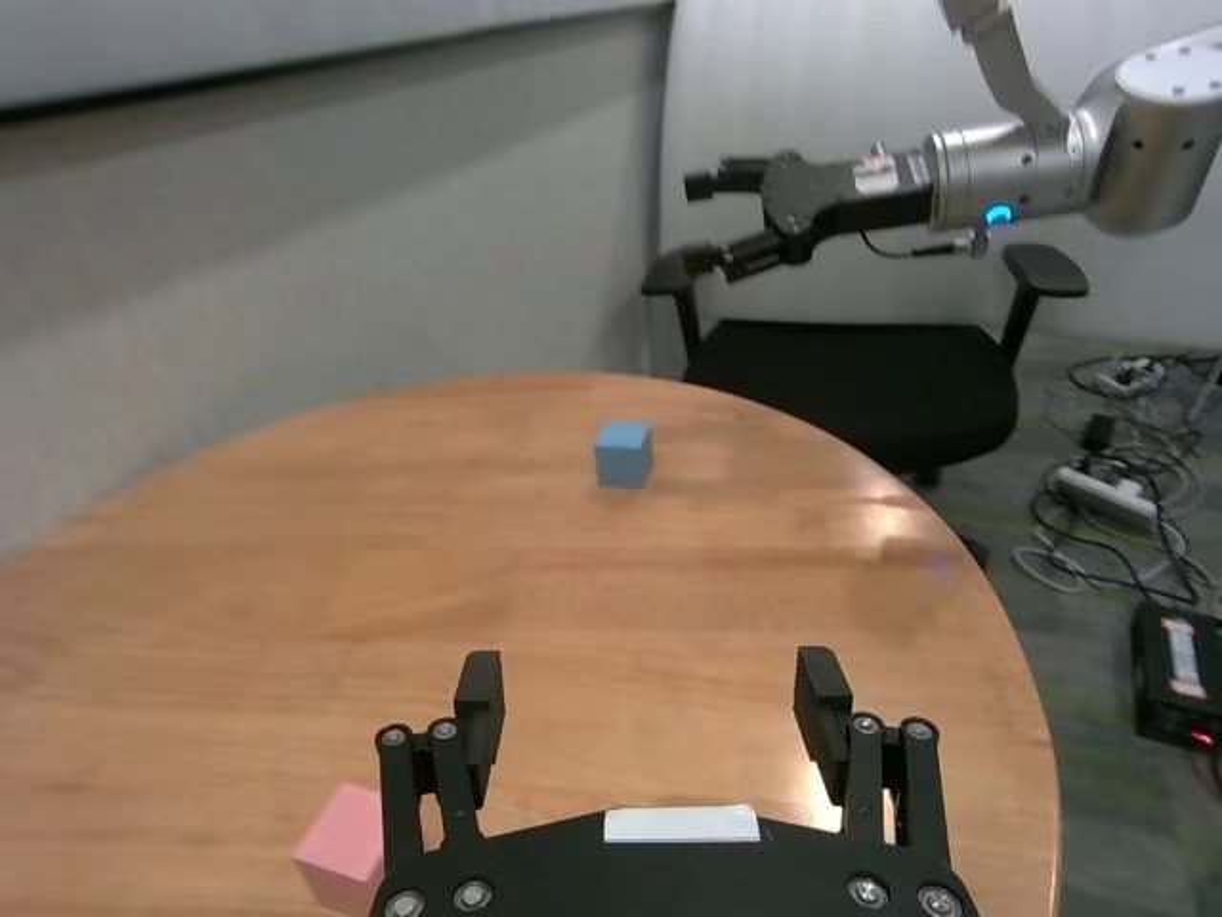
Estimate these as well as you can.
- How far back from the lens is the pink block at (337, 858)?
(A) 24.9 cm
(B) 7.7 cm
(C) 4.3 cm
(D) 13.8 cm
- A
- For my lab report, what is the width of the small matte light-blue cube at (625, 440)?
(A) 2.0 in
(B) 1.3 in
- B
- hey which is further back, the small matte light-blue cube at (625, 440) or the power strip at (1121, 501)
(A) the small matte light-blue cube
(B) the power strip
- B
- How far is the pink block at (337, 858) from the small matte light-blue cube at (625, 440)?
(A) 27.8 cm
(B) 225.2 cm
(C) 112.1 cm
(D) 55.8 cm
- A
